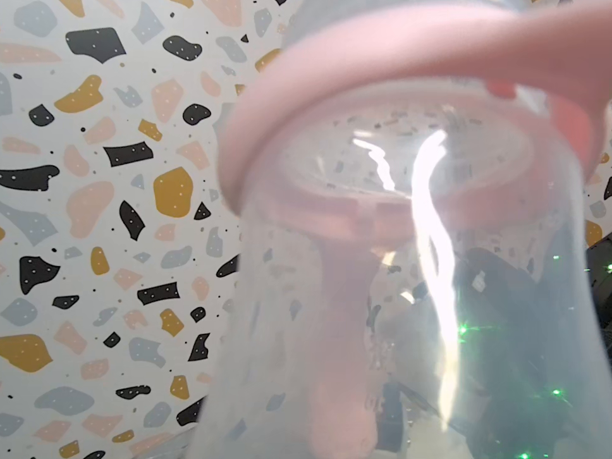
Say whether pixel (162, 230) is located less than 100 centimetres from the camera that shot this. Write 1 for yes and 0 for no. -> 1
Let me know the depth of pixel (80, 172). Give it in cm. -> 59.8
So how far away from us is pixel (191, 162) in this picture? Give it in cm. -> 65.7
